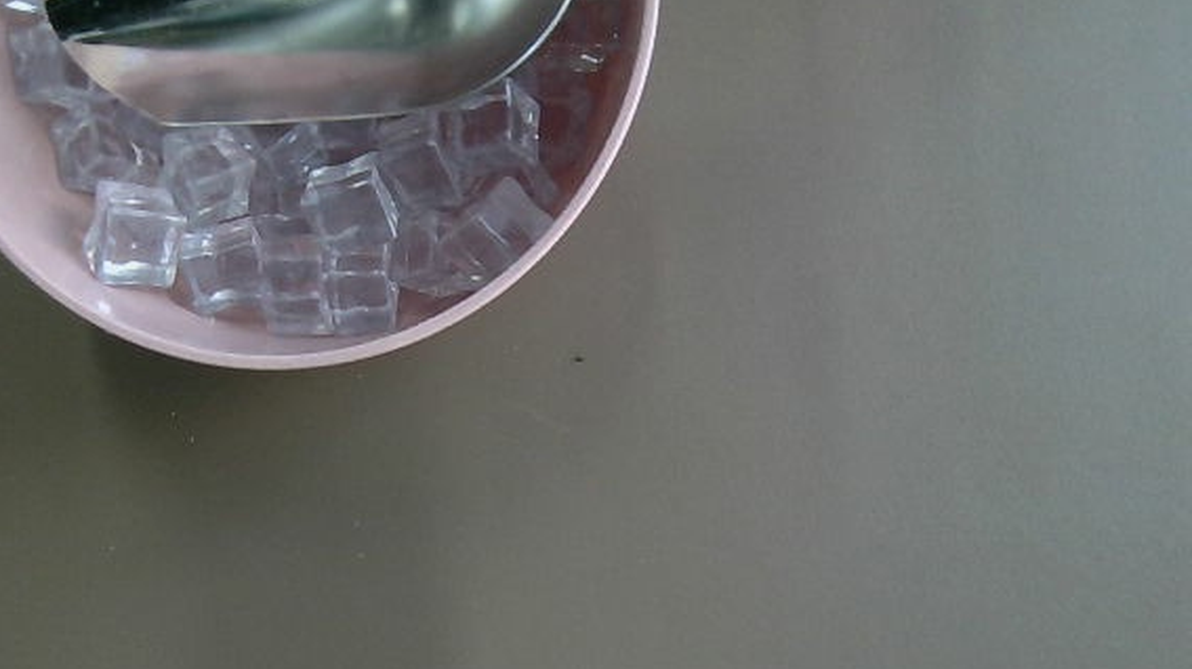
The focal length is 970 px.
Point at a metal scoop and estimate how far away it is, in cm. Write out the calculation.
Pixel: (329, 30)
Endpoints: (68, 50), (532, 50)
Span in the image = 532 - 68 = 464 px
Physical span ~ 13.0 cm
Distance = focal length * physical span / span in the image = 970 * 13.0 / 464 = 27.2 cm
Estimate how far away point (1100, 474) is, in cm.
33.6
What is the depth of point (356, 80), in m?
0.262
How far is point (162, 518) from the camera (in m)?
0.354
